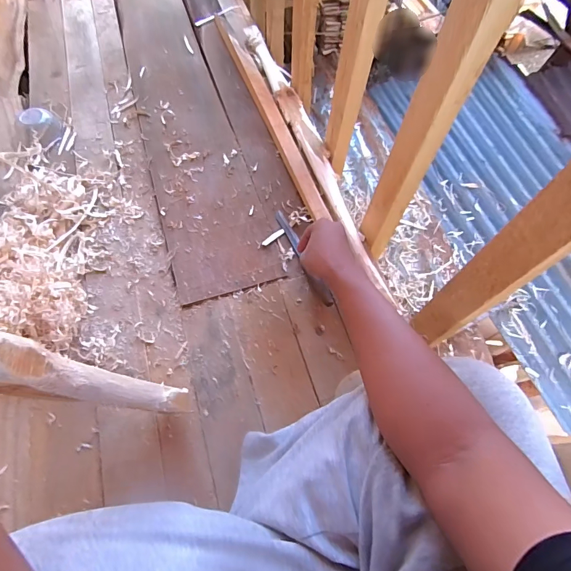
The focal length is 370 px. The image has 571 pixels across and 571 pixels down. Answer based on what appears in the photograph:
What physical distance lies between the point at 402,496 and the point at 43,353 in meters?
0.336

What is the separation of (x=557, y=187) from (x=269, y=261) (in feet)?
1.425

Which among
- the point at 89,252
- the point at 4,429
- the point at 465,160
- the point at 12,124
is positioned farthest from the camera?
the point at 465,160

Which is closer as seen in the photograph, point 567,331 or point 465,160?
point 567,331

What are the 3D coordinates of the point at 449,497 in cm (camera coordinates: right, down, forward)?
(12.9, 16.8, 31.5)

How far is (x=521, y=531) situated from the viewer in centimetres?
26.9

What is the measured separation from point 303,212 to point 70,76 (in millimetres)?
689

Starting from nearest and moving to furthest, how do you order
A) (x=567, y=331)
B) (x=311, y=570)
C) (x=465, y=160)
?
(x=311, y=570) → (x=567, y=331) → (x=465, y=160)

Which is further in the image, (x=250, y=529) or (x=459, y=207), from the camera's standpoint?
(x=459, y=207)

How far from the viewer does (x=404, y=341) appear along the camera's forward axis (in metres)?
0.407

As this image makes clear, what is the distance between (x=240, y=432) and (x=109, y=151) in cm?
61.8

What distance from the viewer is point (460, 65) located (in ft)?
1.239

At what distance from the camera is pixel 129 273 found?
2.105ft

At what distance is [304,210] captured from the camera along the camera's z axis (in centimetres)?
70.7

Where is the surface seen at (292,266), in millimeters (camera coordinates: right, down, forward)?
(11, -36, 665)

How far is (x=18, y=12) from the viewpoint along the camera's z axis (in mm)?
959

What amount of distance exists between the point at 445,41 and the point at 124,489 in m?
0.677

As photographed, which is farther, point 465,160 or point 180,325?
point 465,160

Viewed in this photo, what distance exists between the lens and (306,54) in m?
0.733

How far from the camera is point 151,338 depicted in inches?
23.70

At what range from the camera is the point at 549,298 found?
1272mm

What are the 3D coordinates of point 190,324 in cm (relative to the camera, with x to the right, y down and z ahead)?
(-16.0, 6.3, 61.2)

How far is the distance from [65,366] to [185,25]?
1024 mm
